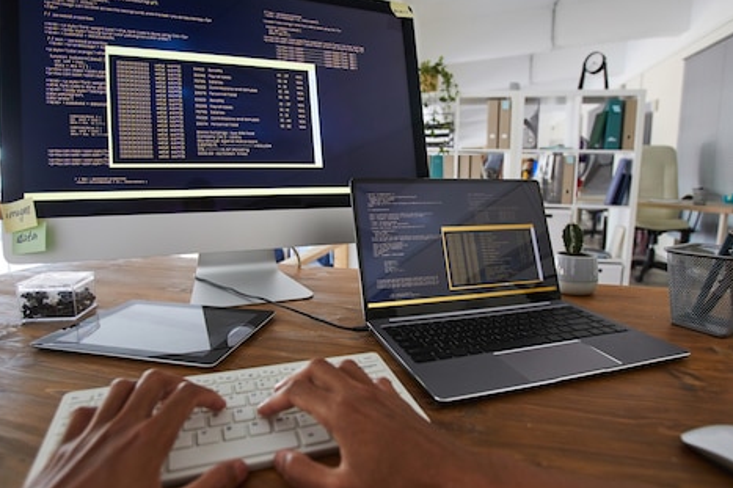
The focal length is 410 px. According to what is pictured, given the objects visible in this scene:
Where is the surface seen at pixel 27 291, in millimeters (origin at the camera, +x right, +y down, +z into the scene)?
(-521, 72, 622)

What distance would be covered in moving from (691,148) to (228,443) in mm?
5210

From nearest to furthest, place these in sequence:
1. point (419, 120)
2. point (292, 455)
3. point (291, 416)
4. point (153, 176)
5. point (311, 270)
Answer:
point (292, 455) < point (291, 416) < point (153, 176) < point (419, 120) < point (311, 270)

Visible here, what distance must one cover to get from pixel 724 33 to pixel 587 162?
1.97m

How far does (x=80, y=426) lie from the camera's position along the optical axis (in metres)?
0.30

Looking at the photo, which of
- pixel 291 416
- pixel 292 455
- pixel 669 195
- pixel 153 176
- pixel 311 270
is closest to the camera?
pixel 292 455

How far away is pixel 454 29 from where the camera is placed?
4792 mm

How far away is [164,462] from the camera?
269mm

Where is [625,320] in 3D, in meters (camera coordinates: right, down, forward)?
(0.41, 0.12, 0.64)

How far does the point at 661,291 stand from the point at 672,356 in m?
0.39

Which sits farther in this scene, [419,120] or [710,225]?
[710,225]

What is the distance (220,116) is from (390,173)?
30cm

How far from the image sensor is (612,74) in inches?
247

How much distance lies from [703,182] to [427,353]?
15.5ft

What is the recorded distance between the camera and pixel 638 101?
9.28 ft

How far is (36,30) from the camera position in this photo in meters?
0.56

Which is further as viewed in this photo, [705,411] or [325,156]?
[325,156]

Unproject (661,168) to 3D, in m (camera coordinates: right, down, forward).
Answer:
(2.72, -0.69, 3.75)

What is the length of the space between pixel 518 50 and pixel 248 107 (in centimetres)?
509

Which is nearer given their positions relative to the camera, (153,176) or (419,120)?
(153,176)

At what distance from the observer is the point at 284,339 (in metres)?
0.56

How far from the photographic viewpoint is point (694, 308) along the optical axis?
61 cm

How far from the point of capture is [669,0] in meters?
4.13
